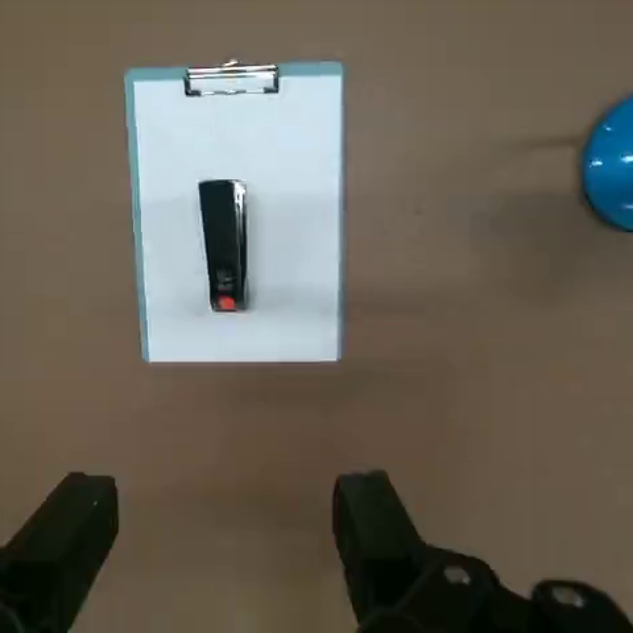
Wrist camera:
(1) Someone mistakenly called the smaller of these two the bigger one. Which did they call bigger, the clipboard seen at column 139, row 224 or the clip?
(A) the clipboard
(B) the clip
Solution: (B)
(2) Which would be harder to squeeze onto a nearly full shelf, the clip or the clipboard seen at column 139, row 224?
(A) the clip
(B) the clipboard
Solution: (B)
